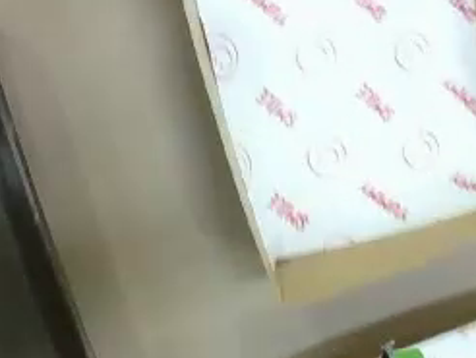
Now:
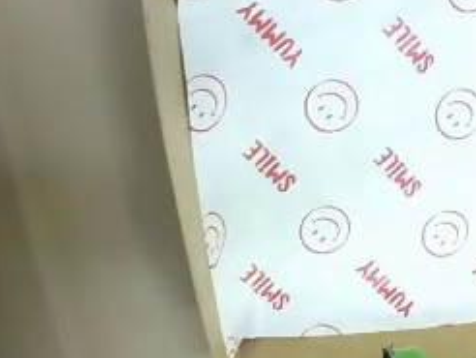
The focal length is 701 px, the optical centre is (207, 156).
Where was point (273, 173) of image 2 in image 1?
[280, 113]
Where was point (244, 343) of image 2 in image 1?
[278, 263]
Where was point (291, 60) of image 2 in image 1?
[281, 22]
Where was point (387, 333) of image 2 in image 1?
[392, 237]
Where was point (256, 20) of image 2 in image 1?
out of view
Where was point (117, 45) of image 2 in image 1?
[148, 24]
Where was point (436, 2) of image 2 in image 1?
out of view
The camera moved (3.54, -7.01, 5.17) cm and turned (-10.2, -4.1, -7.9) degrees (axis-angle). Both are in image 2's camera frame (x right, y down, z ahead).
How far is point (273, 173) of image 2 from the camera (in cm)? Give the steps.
Match in image 1: (280, 113)
Lens distortion: small
Without the rotation = (280, 113) rotated by (10.2, 4.1, 7.9) degrees = (348, -1)
Disparity in y = -1 - 173 = -174 px
Pixels from centre = -1 - 156 = -157 px
Depth = (focal length · move down - pixels from centre · move ahead) / disparity = (701 · (-7.01) - (-157) · 5.17) / (-174) = (-4914.01 - (-811.69)) / (-174) = -4102.32 / (-174) = 23.6 cm
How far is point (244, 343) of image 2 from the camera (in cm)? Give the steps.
Match in image 1: (278, 263)
Lens distortion: small
Without the rotation = (278, 263) rotated by (10.2, 4.1, 7.9) degrees = (321, 150)
Disparity in y = 150 - 343 = -193 px
Pixels from centre = 150 - 156 = -6 px
Depth = (focal length · move down - pixels from centre · move ahead) / disparity = (701 · (-7.01) - (-6) · 5.17) / (-193) = (-4914.01 - (-31.02)) / (-193) = -4882.99 / (-193) = 25.3 cm
